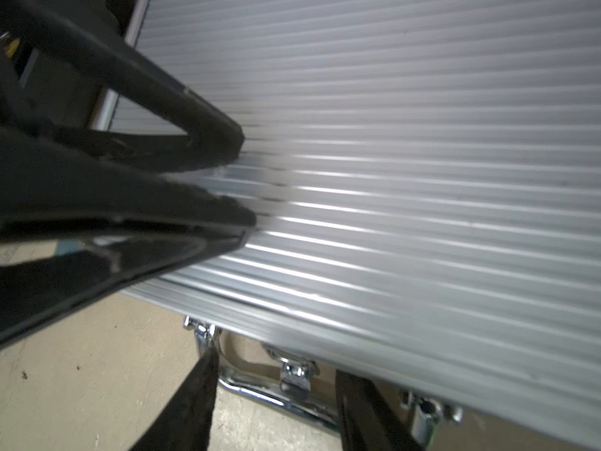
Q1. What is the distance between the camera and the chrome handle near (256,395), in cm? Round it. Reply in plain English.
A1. Seen from the camera, the chrome handle near (256,395) lies at a depth of 13cm.

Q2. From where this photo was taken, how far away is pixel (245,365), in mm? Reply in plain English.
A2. Seen from the camera, pixel (245,365) lies at a depth of 137mm.

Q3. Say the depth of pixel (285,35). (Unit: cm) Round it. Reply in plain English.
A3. Pixel (285,35) appears at a camera distance of 11cm.

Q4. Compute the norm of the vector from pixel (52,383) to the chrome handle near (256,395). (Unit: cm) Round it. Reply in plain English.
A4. The straight-line distance between pixel (52,383) and the chrome handle near (256,395) is 15cm.

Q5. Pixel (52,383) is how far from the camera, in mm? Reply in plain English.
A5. The distance between the lens and pixel (52,383) is 161mm.

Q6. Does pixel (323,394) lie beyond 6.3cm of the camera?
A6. Yes.

